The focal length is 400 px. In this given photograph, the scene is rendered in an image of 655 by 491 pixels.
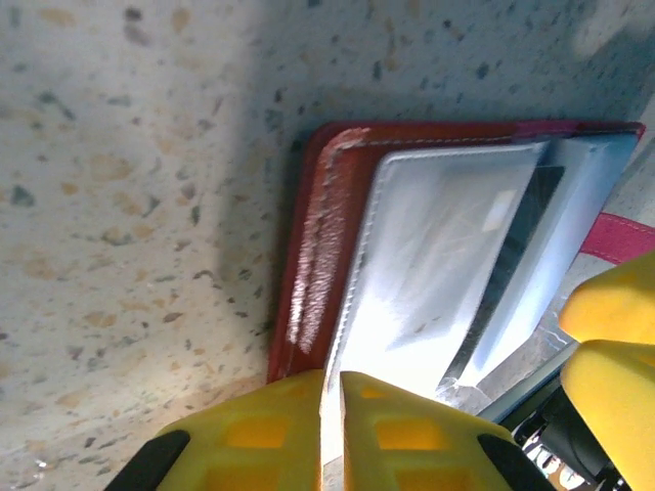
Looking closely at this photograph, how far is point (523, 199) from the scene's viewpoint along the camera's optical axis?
10.4cm

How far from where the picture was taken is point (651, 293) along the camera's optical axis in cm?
10.2

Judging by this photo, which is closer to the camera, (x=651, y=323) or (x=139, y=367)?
(x=139, y=367)

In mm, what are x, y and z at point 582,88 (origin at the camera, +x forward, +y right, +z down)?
(117, 76, -46)

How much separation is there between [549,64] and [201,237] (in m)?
0.095

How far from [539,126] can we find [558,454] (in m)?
0.378

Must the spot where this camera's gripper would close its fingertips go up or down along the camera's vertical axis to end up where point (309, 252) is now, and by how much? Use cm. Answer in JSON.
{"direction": "up", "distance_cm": 3.3}

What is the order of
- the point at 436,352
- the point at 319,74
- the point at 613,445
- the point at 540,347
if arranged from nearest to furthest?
the point at 319,74 < the point at 613,445 < the point at 436,352 < the point at 540,347

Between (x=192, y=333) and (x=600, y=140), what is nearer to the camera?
(x=192, y=333)

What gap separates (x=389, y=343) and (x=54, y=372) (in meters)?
0.068

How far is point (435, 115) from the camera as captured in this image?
81 millimetres

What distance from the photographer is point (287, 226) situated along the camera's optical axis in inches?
2.81

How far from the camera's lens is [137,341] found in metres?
0.064

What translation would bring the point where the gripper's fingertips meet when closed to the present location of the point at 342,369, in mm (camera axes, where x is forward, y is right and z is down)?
(1, 2, -5)

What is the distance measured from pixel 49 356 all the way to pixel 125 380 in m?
0.013

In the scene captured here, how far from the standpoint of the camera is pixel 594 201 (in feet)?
0.450

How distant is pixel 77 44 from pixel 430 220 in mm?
64

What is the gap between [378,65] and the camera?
0.066 meters

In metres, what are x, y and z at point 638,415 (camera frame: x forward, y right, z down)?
(0.081, 0.064, 0.035)

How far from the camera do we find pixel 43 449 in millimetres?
63

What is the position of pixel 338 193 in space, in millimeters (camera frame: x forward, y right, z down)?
(68, 2, -9)

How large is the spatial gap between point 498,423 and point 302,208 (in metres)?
0.334

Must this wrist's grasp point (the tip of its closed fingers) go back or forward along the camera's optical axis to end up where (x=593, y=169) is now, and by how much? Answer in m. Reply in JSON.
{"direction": "forward", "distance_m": 0.028}

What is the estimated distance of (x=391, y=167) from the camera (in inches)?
2.67

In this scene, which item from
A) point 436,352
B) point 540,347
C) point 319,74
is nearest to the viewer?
point 319,74

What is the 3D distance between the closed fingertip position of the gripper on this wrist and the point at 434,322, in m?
0.032

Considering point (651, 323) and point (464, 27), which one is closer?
point (464, 27)
